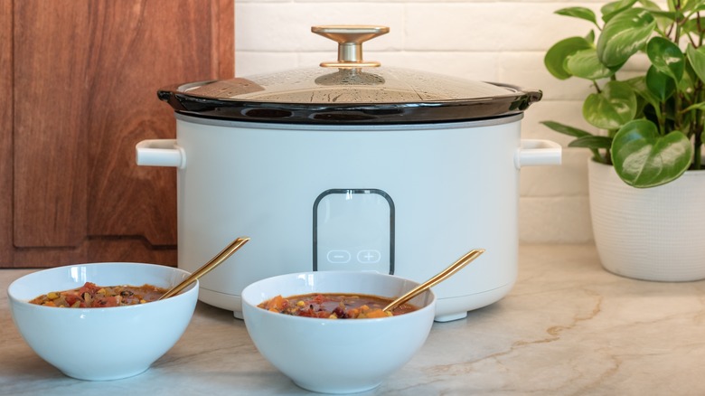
Quick one: depth of the slow cooker? About 4.5 feet.
what length is the white ceramic bowl at (101, 327) About 0.5 feet.
From this vantage point, how far off is the white ceramic bowl at (101, 327)? About 4.0 feet.
depth from camera for the gold spoon at (436, 278) About 4.3 feet.
what length is the slow cooker About 1.3 feet.
I'm curious how long the black rim of lid is. About 1.1 feet.
